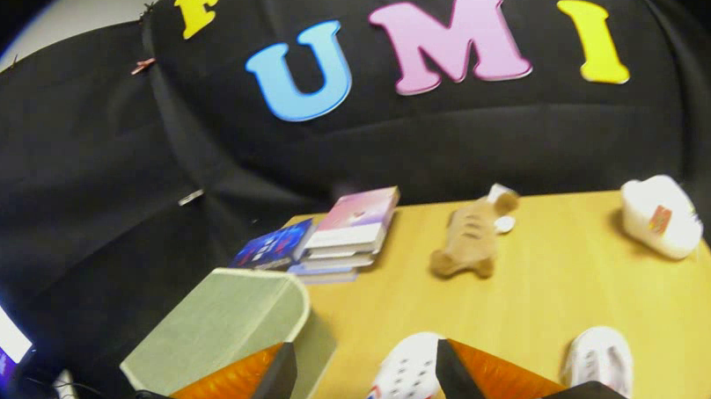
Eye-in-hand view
Does the surface at <381, 113> or the surface at <421, 352> sit farther from the camera?
The surface at <381, 113>.

Does the surface at <514, 257> or the surface at <546, 153> sit farther from the camera?
The surface at <546, 153>.

Does the surface at <203, 290> or the surface at <340, 74> sit farther from the camera?
The surface at <340, 74>.

Estimate depth: the surface at <141, 265>.
80.3 cm.

Estimate the distance that separates the surface at <421, 352> and the surface at <381, 113>.
65.8 cm.

Q: distance between the surface at <141, 265> and the surface at <514, 257>?
113.2 cm.

